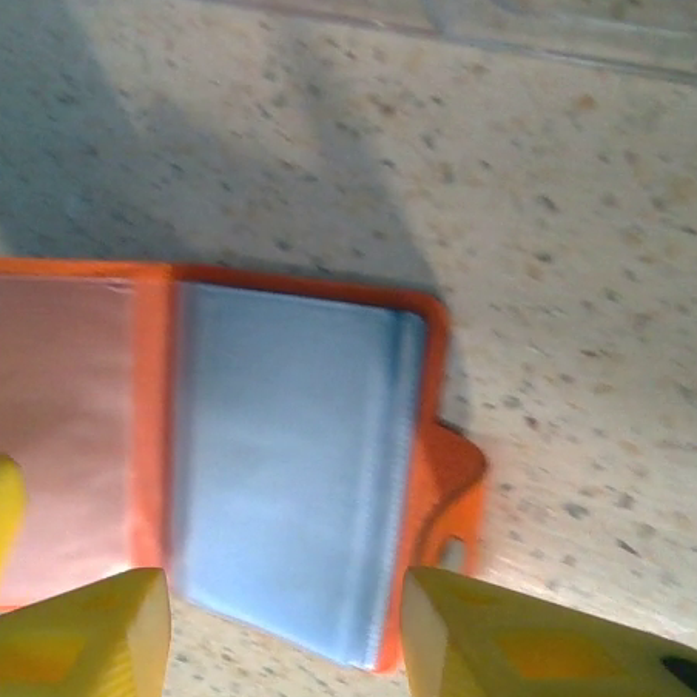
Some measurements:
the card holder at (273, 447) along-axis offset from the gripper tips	67mm.
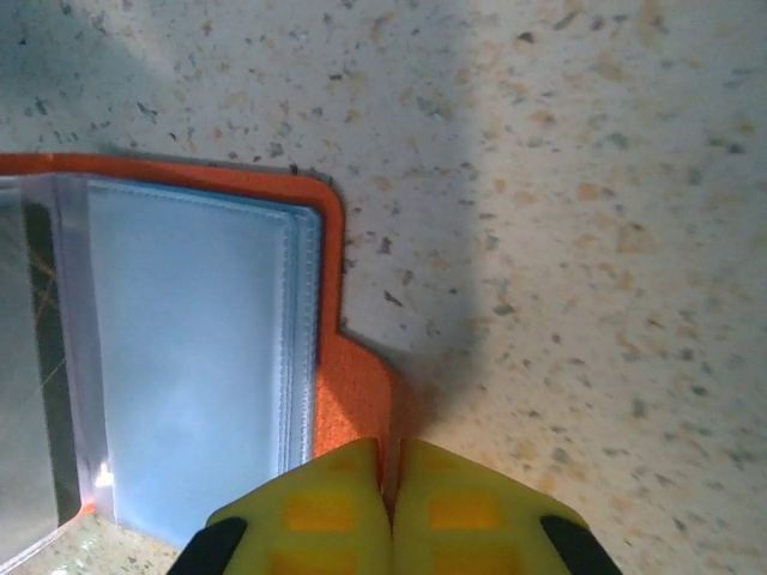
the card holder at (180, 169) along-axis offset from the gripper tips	38mm.
